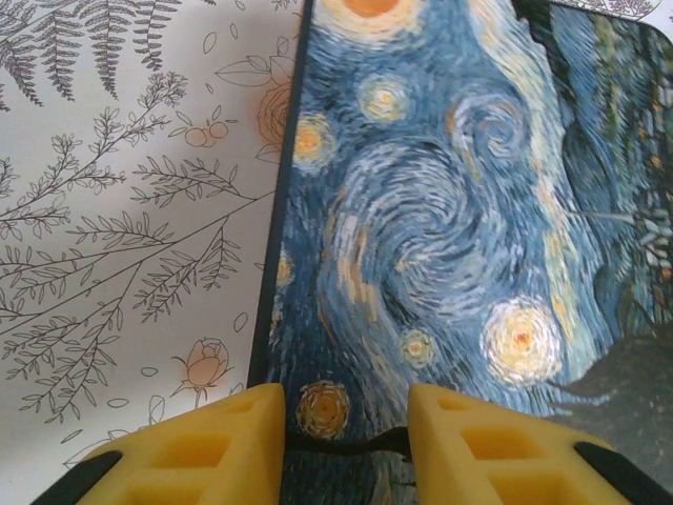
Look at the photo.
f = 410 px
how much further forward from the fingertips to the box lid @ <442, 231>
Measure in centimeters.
approx. 3.2 cm
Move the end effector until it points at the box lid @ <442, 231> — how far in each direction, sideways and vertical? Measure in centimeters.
right 2.5 cm and up 2.9 cm
